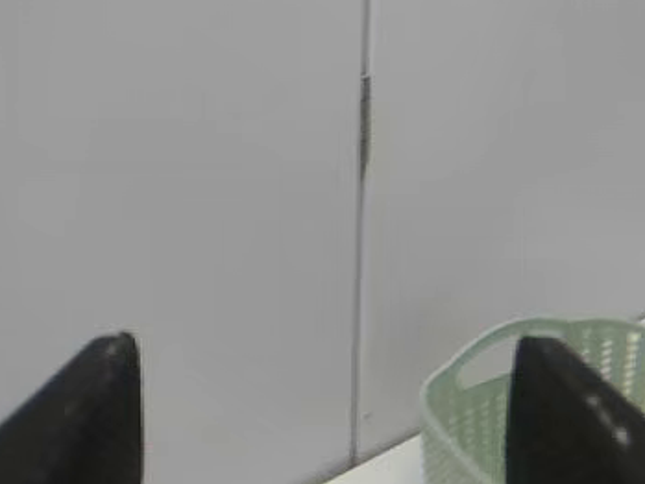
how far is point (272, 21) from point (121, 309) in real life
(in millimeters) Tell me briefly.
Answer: In the real scene, point (121, 309) and point (272, 21) are separated by 133 millimeters, point to point.
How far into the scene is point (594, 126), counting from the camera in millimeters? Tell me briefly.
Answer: The distance from the camera to point (594, 126) is 537 millimeters.
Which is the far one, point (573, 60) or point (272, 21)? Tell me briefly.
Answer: Between point (573, 60) and point (272, 21), the object deeper in the scene is point (573, 60).
